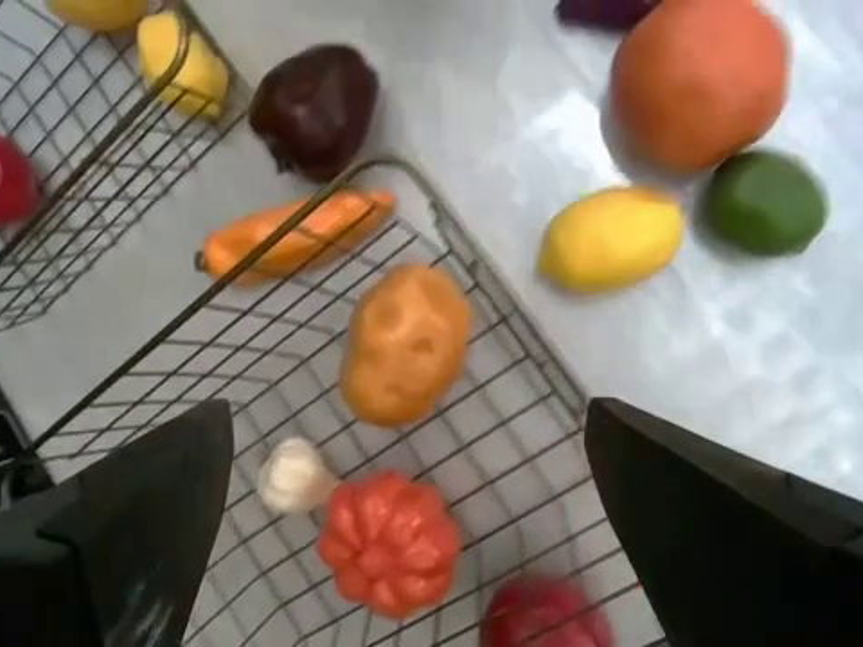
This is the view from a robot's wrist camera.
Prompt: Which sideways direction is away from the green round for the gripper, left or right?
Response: Left.

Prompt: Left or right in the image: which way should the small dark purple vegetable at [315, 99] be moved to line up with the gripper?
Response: Right.

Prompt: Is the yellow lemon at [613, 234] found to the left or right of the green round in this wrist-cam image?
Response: Left.

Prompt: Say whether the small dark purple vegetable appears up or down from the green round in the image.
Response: Up.

